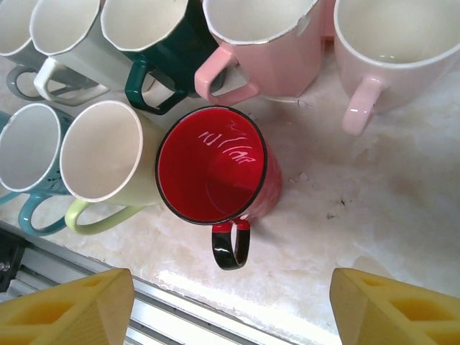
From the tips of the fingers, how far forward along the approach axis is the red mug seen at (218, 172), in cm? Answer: 19.1 cm ahead.
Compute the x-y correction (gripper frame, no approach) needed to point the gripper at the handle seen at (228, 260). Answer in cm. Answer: The in-plane displacement from the gripper axis to the handle seen at (228, 260) amounts to 0.1 cm left and 6.8 cm down.
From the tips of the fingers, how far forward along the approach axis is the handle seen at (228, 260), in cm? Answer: 8.5 cm ahead.
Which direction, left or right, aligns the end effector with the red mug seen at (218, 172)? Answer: Left.
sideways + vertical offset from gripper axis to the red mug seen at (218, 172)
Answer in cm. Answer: Move the gripper 1.2 cm left and 4.9 cm down.
